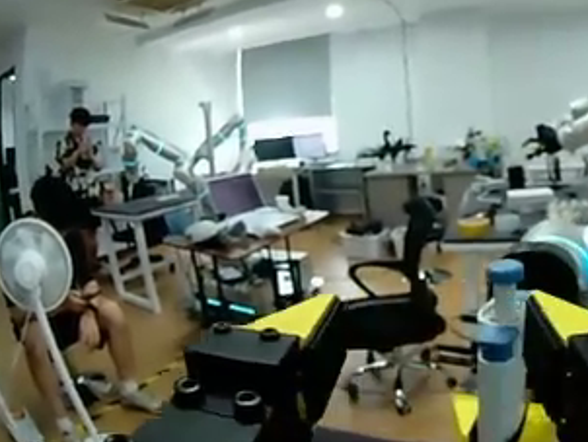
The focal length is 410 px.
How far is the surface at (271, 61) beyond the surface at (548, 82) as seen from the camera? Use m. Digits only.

1.48

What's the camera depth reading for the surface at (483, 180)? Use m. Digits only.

2.23

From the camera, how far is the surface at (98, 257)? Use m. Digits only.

3.94

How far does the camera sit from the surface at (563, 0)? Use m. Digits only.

3.37

